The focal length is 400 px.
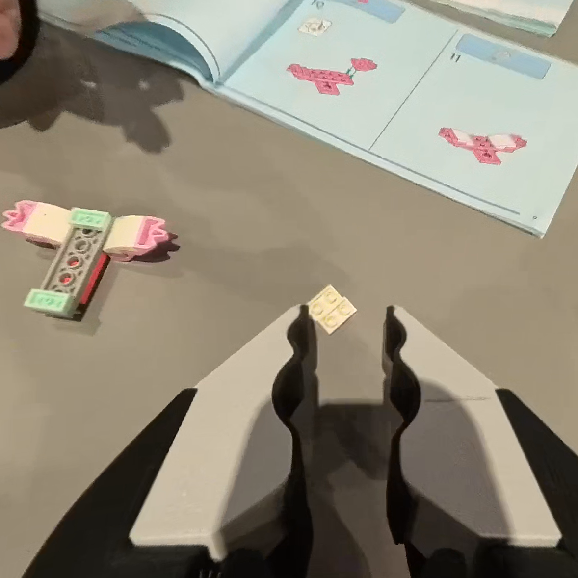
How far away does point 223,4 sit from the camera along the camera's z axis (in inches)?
9.28

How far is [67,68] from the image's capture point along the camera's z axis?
0.874ft

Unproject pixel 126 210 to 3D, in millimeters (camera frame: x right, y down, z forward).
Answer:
(-74, -34, 210)

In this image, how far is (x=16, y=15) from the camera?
237mm

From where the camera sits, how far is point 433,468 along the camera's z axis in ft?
0.219

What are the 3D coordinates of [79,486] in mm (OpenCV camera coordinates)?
(-74, 73, 147)

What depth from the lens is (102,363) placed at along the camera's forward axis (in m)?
0.170

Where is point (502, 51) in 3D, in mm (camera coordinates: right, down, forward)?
(129, -137, 240)

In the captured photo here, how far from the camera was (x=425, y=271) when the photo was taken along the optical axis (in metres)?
0.173

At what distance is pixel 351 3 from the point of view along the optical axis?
0.893 feet

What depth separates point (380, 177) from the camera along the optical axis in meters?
0.202

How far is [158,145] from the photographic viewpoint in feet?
0.753
